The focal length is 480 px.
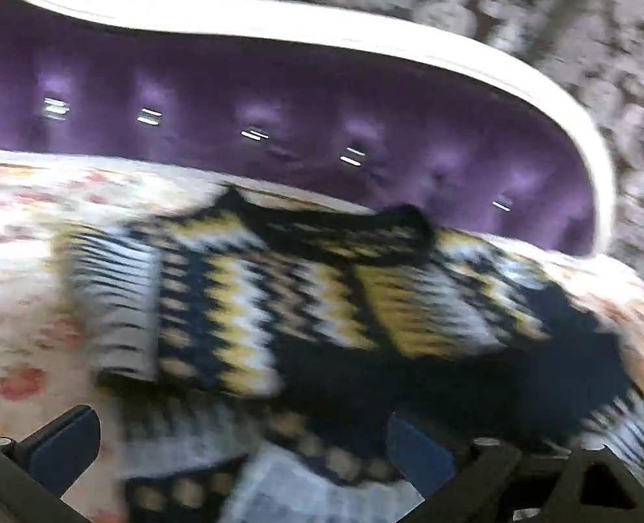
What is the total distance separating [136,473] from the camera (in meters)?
0.206

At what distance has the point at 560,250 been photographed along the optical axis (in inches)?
22.07

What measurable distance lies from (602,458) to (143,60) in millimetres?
451

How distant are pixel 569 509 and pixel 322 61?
0.435 meters

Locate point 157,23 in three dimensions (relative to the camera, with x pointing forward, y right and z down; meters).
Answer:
(0.414, -0.152, -0.239)

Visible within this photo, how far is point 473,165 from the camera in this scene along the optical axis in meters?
0.482

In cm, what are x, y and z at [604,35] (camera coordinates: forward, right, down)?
(44.6, 33.8, -26.4)

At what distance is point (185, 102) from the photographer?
0.416 meters

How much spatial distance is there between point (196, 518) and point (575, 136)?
1.867 feet

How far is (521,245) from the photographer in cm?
54.2

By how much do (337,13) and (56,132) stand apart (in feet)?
0.974

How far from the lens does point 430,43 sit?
1.495ft

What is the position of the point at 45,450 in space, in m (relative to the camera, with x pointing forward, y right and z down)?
(0.090, -0.062, 0.042)

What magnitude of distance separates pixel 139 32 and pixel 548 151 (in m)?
0.455

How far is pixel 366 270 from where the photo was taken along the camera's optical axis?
418mm

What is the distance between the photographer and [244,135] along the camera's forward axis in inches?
17.08

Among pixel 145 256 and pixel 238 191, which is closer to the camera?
pixel 145 256

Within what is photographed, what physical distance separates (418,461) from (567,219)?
0.526m

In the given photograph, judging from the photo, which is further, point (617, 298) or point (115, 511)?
point (617, 298)

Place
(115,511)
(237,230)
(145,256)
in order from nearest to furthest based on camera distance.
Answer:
(115,511), (145,256), (237,230)

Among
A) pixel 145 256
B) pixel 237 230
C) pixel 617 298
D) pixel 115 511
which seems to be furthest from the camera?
pixel 617 298

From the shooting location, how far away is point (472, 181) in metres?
0.488

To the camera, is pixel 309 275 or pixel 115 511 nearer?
pixel 115 511
